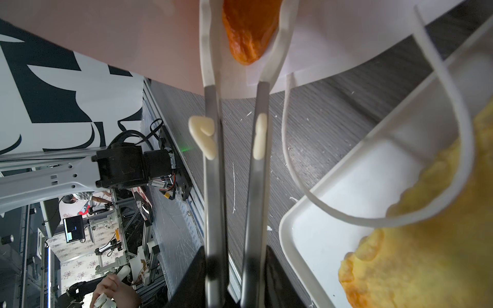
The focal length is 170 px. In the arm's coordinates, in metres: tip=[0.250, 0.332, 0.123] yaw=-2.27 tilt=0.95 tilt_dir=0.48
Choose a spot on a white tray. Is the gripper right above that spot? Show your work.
White tray: pixel (365, 183)
Where the gripper would land: (323, 203)
Offset right in the image ≈ 0.030 m
Offset up in the image ≈ 0.025 m
Image right, in the arm's axes = (cos(yaw), sin(yaw)) = (cos(-2.27), sin(-2.27)) = (-0.644, -0.765)
Image up, in the arm's axes = (-sin(yaw), cos(yaw)) = (0.765, -0.644)
Move = offset right × image right + offset up × image up = 0.030 × (-0.644, -0.765) + 0.025 × (0.765, -0.644) = (0.000, -0.039) m
Goal = tip + move = (0.250, 0.332) + (0.000, -0.039) = (0.250, 0.293) m
Distance to move = √(0.000² + (-0.039)²) = 0.039 m
Lined up (within 0.02 m)? 0.039 ≥ 0.02, so no
